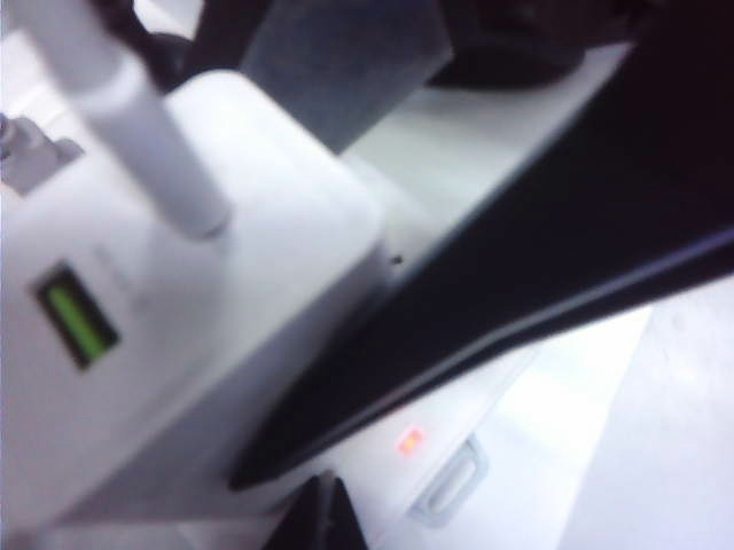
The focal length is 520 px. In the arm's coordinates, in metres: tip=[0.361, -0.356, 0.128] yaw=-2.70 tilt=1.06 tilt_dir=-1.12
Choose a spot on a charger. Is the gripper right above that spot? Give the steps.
Charger: pixel (173, 322)
Where the gripper would land: (325, 484)
Offset right in the image ~ -0.012 m
Offset up in the image ~ 0.007 m
Image right, in the arm's axes = (cos(yaw), sin(yaw)) = (cos(-2.70), sin(-2.70)) = (-0.904, -0.427)
Image up, in the arm's axes = (-sin(yaw), cos(yaw)) = (0.427, -0.904)
Move = offset right * image right + offset up * image up = -0.012 * (-0.904, -0.427) + 0.007 * (0.427, -0.904) = (0.014, -0.001) m
New position = tip + move = (0.361, -0.356) + (0.014, -0.001) = (0.375, -0.357) m
Distance to move = sqrt(0.014**2 + (-0.001)**2) = 0.014 m
Lined up (within 0.02 m)? 0.014 < 0.02, so yes
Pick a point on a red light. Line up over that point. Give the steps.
Red light: pixel (410, 440)
Where the gripper would land: (325, 484)
Offset right in the image ~ 0.017 m
Offset up in the image ~ 0.015 m
Image right, in the arm's axes = (cos(yaw), sin(yaw)) = (cos(-2.70), sin(-2.70)) = (-0.904, -0.427)
Image up, in the arm's axes = (-sin(yaw), cos(yaw)) = (0.427, -0.904)
Move = offset right * image right + offset up * image up = 0.017 * (-0.904, -0.427) + 0.015 * (0.427, -0.904) = (-0.009, -0.021) m
New position = tip + move = (0.361, -0.356) + (-0.009, -0.021) = (0.352, -0.377) m
Distance to move = sqrt((-0.009)**2 + (-0.021)**2) = 0.023 m
Already lined up (within 0.02 m)? 0.023 >= 0.02, so no
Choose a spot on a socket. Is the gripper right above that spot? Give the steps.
Socket: pixel (452, 484)
Where the gripper would land: (325, 484)
Offset right in the image ~ 0.028 m
Offset up in the image ~ 0.008 m
Image right, in the arm's axes = (cos(yaw), sin(yaw)) = (cos(-2.70), sin(-2.70)) = (-0.904, -0.427)
Image up, in the arm's axes = (-sin(yaw), cos(yaw)) = (0.427, -0.904)
Move = offset right * image right + offset up * image up = 0.028 * (-0.904, -0.427) + 0.008 * (0.427, -0.904) = (-0.022, -0.019) m
New position = tip + move = (0.361, -0.356) + (-0.022, -0.019) = (0.339, -0.375) m
Distance to move = sqrt((-0.022)**2 + (-0.019)**2) = 0.029 m
Lined up (within 0.02 m)? 0.029 >= 0.02, so no
